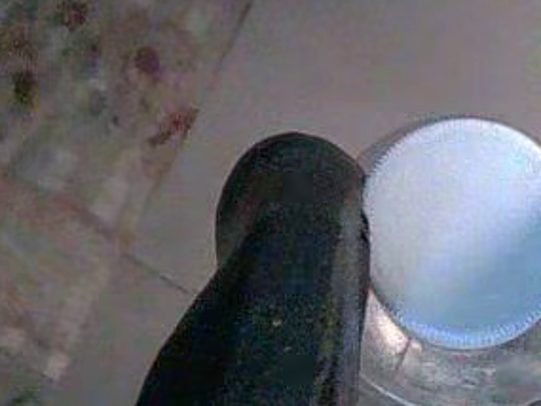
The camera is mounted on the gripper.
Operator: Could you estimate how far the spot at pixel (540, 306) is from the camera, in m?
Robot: 0.092
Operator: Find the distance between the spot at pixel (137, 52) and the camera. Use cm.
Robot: 68.2
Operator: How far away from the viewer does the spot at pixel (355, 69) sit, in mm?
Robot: 638
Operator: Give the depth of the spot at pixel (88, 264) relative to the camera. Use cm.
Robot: 73.4
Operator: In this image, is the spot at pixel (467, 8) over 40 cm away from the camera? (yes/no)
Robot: Yes
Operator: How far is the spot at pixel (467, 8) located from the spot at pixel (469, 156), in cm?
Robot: 54.5
